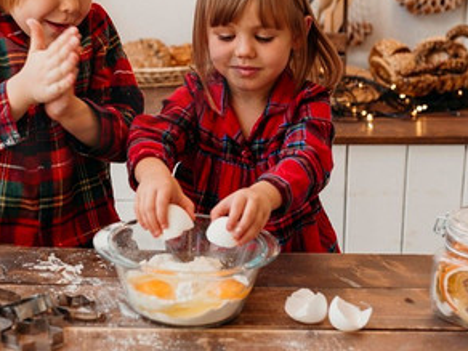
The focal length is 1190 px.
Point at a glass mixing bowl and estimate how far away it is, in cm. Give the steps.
Location: (185, 271)
Edge pixels: (96, 250), (255, 279)
Size in the image = sqrt((255 - 96)**2 + (279 - 250)**2) = 162 px
Physical size ~ 18.3 cm
Distance from the camera = focal length * physical size / size in the image = 1190 * 18.3 / 162 = 134.4 cm
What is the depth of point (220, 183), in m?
1.675
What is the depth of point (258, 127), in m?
1.643
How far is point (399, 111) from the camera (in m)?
2.507
